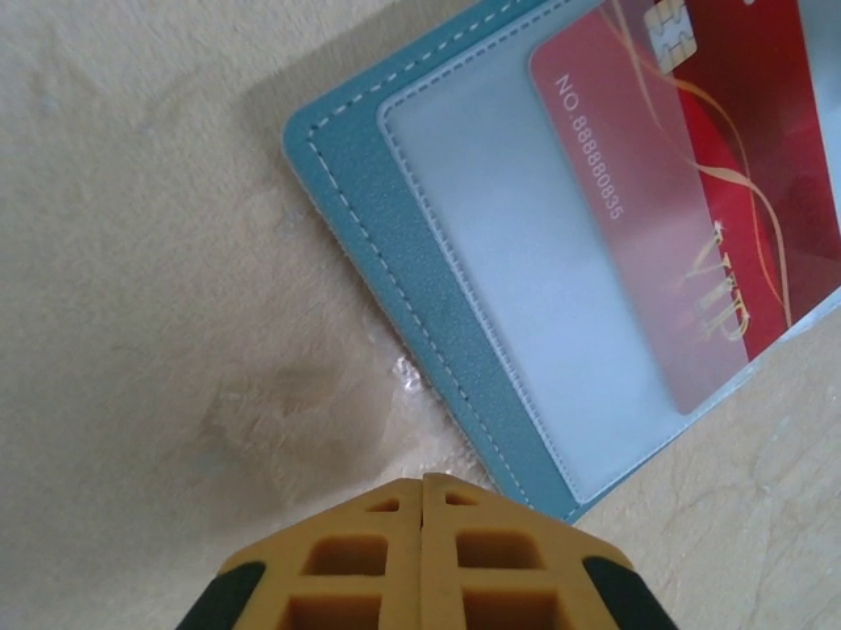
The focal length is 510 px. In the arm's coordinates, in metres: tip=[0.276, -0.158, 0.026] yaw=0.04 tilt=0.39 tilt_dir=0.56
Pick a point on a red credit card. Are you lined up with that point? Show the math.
Red credit card: pixel (699, 173)
Going straight down, the gripper lands at: (399, 464)
Offset right in the picture ~ 0.055 m
Offset up in the picture ~ 0.058 m
Picture right, in the arm's axes = (cos(yaw), sin(yaw)) = (cos(0.04), sin(0.04)) = (0.999, 0.040)
Picture up, in the arm's axes = (-sin(yaw), cos(yaw)) = (-0.040, 0.999)
Move = offset right * picture right + offset up * picture up = 0.055 * (0.999, 0.040) + 0.058 * (-0.040, 0.999) = (0.053, 0.060) m
New position = tip + move = (0.276, -0.158) + (0.053, 0.060) = (0.329, -0.098) m
Length of the move = sqrt(0.053**2 + 0.060**2) = 0.080 m
Lined up (within 0.02 m)? 0.080 >= 0.02, so no
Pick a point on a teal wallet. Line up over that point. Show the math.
Teal wallet: pixel (434, 164)
Going straight down, the gripper lands at: (399, 464)
Offset right in the picture ~ 0.002 m
Offset up in the picture ~ 0.059 m
Picture right, in the arm's axes = (cos(yaw), sin(yaw)) = (cos(0.04), sin(0.04)) = (0.999, 0.040)
Picture up, in the arm's axes = (-sin(yaw), cos(yaw)) = (-0.040, 0.999)
Move = offset right * picture right + offset up * picture up = 0.002 * (0.999, 0.040) + 0.059 * (-0.040, 0.999) = (0.000, 0.059) m
New position = tip + move = (0.276, -0.158) + (0.000, 0.059) = (0.276, -0.099) m
Length of the move = sqrt(0.000**2 + 0.059**2) = 0.059 m
Lined up to begin with (within 0.02 m)? 0.059 >= 0.02, so no
